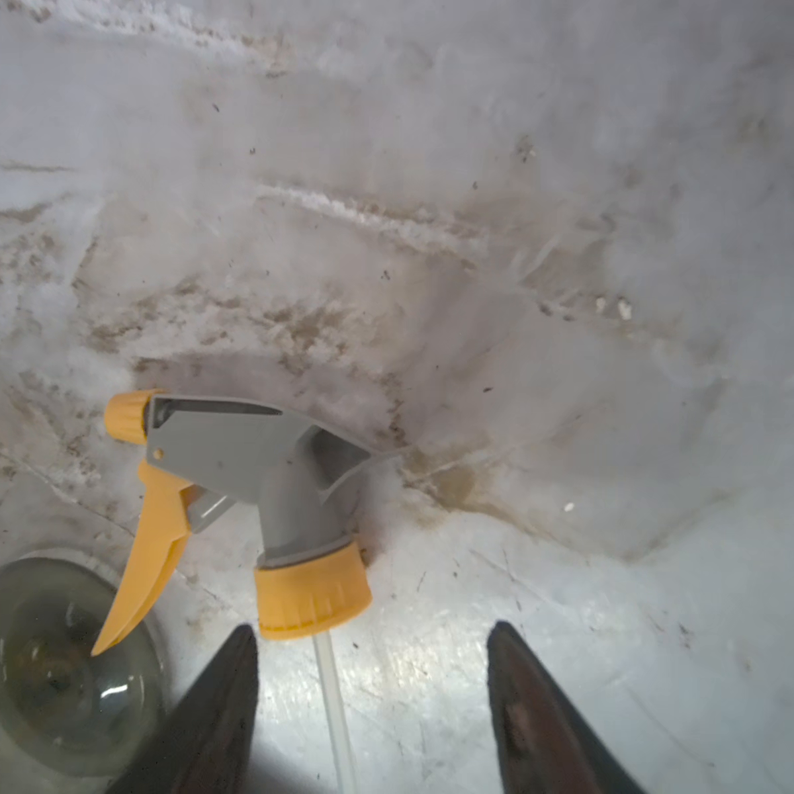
estimated depth of the orange-trigger nozzle near (248, 474): 121mm.
the orange-trigger nozzle near (248, 474) left/right of gripper: Left.
